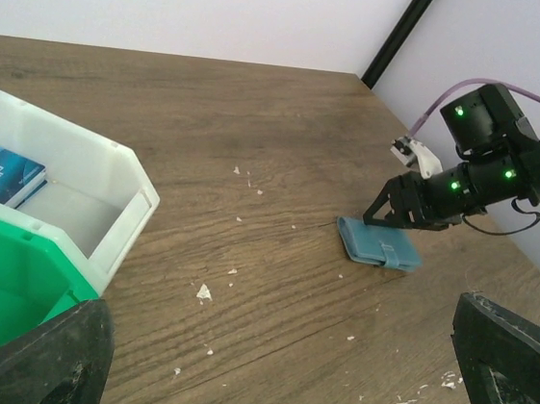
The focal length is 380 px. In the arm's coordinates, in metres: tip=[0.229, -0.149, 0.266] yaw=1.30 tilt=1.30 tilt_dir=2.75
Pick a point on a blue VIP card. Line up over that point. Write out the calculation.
Blue VIP card: at (4, 177)
Going straight down, the gripper lands: below the picture
Gap right in the picture ≈ -0.183 m
Gap up in the picture ≈ 0.215 m
Picture right, in the arm's axes = (cos(yaw), sin(yaw)) = (cos(1.30), sin(1.30)) = (0.267, 0.964)
Picture up, in the arm's axes = (-sin(yaw), cos(yaw)) = (-0.964, 0.267)
Move = gap right × picture right + gap up × picture up = -0.183 × (0.267, 0.964) + 0.215 × (-0.964, 0.267) = (-0.256, -0.119) m
New position = tip + move = (0.229, -0.149) + (-0.256, -0.119) = (-0.027, -0.268) m
Distance to move = √((-0.256)² + (-0.119)²) = 0.282 m
Lined up to begin with (within 0.02 m)? 0.282 ≥ 0.02, so no
